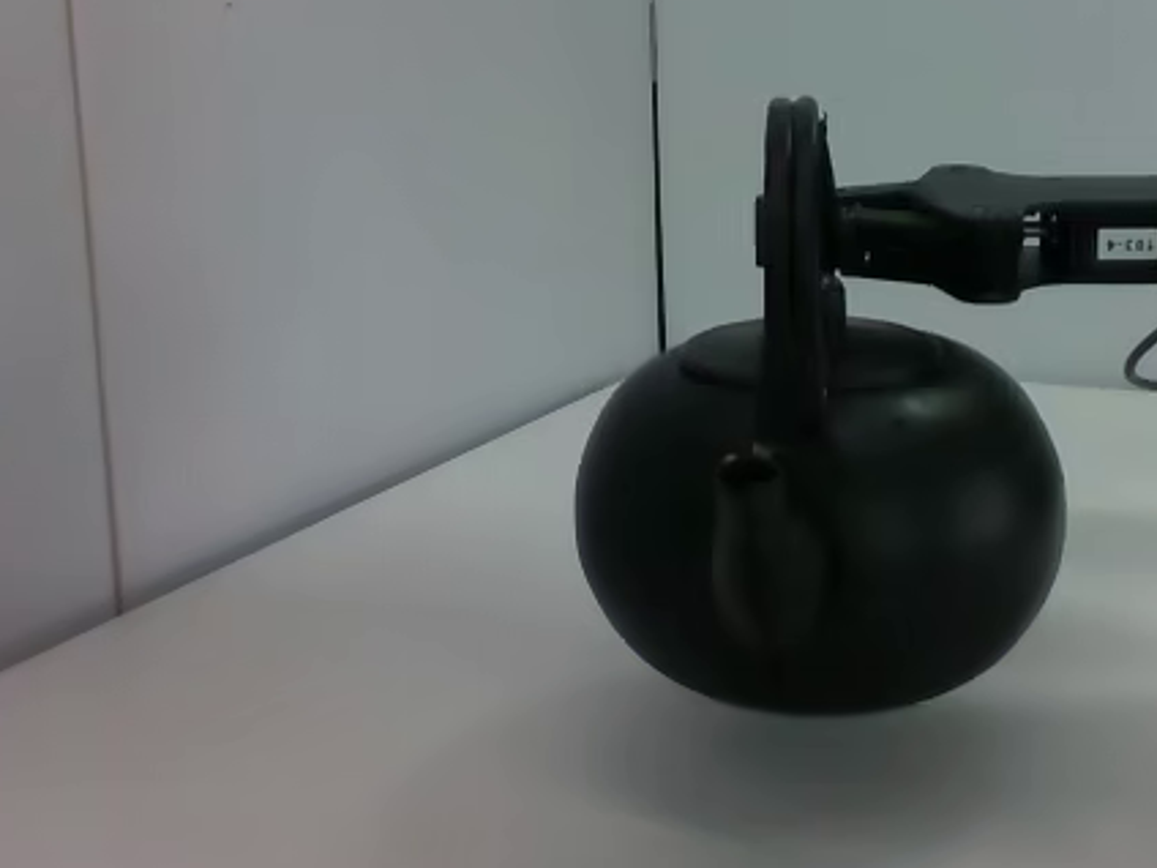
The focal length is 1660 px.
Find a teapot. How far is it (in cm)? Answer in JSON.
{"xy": [817, 503], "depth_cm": 39.5}
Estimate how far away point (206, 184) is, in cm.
63.9
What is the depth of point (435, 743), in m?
0.489
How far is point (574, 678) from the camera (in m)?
0.531
